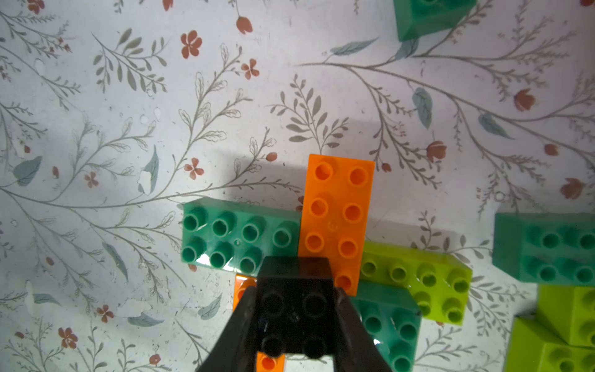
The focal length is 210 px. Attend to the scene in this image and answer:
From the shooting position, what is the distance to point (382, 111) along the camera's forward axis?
0.132m

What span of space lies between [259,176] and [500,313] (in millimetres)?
178

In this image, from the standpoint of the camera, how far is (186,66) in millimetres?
146

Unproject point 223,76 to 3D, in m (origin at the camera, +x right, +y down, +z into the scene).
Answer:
(-0.049, -0.068, 0.143)

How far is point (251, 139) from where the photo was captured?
0.144 metres

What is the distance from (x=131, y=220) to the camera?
162 mm

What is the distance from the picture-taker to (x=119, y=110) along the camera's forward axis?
6.11 inches

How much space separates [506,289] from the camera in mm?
132

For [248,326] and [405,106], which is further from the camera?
[405,106]

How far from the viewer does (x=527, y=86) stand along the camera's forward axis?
12.1 cm

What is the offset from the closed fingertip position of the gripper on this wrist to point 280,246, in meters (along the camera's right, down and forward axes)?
(-0.008, -0.019, 0.013)

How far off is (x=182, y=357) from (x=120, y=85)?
202mm

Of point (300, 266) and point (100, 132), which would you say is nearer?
point (300, 266)

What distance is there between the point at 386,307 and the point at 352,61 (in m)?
0.134

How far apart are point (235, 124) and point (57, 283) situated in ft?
0.663

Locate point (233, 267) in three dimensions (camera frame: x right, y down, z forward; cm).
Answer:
(-3.5, 4.6, 11.9)

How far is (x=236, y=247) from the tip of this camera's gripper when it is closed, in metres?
0.043

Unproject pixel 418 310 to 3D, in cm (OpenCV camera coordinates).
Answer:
(6.3, 6.1, 10.6)

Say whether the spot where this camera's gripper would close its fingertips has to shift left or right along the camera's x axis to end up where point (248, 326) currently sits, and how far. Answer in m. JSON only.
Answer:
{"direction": "left", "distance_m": 0.017}

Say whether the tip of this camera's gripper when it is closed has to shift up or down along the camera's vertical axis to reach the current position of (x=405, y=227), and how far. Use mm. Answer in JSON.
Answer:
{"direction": "up", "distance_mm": 23}

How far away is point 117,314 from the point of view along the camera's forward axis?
171mm

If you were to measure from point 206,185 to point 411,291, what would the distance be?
0.480 ft

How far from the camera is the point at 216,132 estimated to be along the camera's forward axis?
0.483 ft

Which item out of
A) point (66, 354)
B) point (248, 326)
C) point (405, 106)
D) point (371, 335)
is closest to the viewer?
point (248, 326)

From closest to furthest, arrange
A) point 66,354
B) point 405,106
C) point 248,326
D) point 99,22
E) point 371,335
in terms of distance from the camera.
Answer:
point 248,326 < point 371,335 < point 405,106 < point 99,22 < point 66,354

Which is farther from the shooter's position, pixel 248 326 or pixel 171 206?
pixel 171 206

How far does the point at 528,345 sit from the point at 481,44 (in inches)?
6.61
